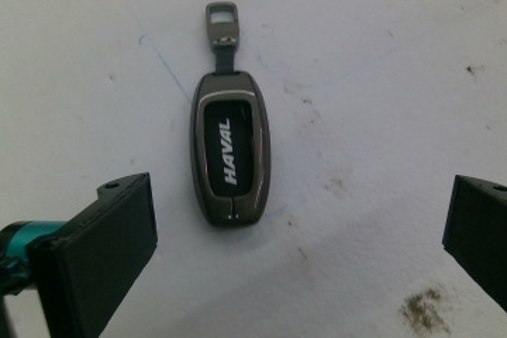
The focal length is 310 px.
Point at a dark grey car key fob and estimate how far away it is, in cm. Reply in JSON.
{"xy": [230, 148], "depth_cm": 15.7}
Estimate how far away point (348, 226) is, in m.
0.159
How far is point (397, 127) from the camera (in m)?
0.183
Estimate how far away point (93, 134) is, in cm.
17.3
